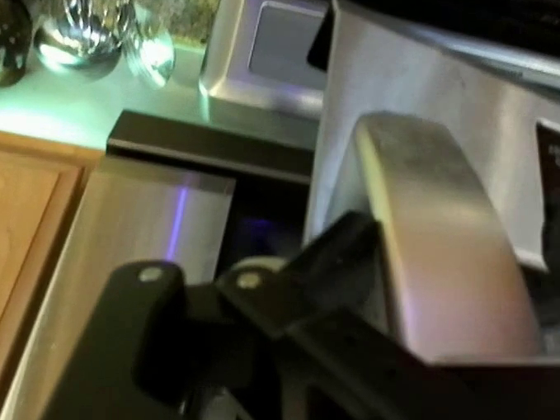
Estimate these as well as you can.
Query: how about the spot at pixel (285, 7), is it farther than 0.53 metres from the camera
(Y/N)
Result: Y
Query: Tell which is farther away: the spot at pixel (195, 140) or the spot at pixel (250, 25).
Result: the spot at pixel (250, 25)
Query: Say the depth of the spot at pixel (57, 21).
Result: approximately 0.692 metres
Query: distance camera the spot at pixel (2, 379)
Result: approximately 0.342 metres
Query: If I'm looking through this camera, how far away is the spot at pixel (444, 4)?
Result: approximately 0.816 metres
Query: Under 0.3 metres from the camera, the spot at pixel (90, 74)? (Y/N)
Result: N
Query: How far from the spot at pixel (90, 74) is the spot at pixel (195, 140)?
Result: approximately 0.430 metres
